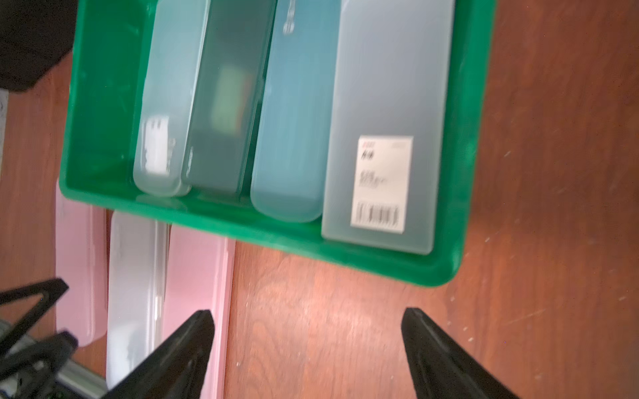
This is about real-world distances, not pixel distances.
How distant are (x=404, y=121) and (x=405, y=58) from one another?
0.126ft

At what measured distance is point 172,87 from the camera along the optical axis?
23.8 cm

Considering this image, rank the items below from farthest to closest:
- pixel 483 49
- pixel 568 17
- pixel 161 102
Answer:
1. pixel 161 102
2. pixel 568 17
3. pixel 483 49

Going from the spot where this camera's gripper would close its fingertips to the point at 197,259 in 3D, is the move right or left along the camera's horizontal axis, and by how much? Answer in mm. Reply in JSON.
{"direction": "left", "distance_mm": 120}

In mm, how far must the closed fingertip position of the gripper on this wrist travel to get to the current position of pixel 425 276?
74

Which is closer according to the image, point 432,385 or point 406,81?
point 432,385

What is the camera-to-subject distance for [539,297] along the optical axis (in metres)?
0.17

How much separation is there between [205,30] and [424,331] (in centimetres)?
28.4

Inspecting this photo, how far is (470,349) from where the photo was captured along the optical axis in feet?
0.58

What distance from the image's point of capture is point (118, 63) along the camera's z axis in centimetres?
26.6

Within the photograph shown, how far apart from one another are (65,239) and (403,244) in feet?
1.39

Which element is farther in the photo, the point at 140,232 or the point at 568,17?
the point at 140,232

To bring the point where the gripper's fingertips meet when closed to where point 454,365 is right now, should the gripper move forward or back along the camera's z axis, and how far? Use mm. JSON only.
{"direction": "back", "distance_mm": 31}

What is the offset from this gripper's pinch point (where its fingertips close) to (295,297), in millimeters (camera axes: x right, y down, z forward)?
(-16, 40, 123)

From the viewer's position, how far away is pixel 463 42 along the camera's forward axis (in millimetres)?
130

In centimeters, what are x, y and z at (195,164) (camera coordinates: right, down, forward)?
(-11.4, -3.0, 22.1)

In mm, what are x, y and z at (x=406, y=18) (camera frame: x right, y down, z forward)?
(62, -108, 144)

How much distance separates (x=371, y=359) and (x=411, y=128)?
0.602ft

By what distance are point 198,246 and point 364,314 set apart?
176 mm

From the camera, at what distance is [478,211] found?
17.7 centimetres

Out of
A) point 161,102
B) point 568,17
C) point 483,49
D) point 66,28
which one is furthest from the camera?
point 66,28

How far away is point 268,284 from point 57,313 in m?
0.31

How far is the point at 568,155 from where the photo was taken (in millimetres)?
162

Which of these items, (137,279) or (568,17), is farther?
(137,279)

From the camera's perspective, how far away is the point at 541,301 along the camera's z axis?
166 millimetres

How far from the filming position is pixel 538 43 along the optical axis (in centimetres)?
16.8

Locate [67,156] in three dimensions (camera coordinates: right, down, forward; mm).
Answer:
(-261, -41, 238)
